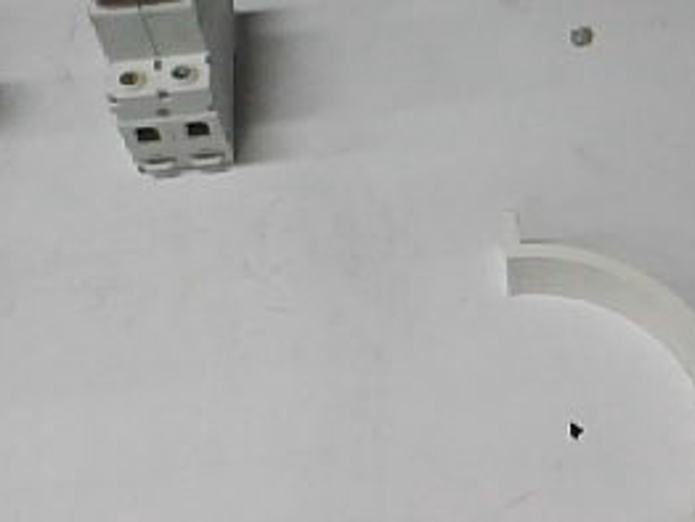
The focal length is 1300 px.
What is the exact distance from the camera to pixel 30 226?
0.473 metres

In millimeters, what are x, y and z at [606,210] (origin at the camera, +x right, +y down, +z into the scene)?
(88, -17, 443)

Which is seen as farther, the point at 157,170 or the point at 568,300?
the point at 157,170

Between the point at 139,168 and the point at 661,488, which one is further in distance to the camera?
the point at 139,168

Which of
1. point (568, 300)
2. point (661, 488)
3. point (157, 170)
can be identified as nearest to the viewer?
point (661, 488)

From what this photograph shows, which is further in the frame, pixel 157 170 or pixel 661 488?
pixel 157 170

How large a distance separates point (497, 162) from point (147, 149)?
0.407 feet

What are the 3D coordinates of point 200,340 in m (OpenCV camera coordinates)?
(-0.049, 0.026, 0.435)

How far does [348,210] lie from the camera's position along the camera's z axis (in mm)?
458

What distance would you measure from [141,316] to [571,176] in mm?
155

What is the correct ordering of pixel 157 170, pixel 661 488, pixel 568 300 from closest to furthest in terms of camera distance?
pixel 661 488
pixel 568 300
pixel 157 170

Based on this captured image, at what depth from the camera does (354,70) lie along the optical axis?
49.6 centimetres

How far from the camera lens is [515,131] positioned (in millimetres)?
469

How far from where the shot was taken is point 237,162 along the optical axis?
478 millimetres

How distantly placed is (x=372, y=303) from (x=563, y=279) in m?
0.064

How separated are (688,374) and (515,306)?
0.196 feet

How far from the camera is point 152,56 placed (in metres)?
0.451

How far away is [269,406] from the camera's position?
16.38 inches

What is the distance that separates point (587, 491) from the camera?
384 mm

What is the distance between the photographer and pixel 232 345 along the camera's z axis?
432 millimetres

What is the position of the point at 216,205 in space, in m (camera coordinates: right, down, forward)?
(-0.047, -0.020, 0.468)

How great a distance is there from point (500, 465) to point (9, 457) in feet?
0.511

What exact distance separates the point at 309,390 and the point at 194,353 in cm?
4.2
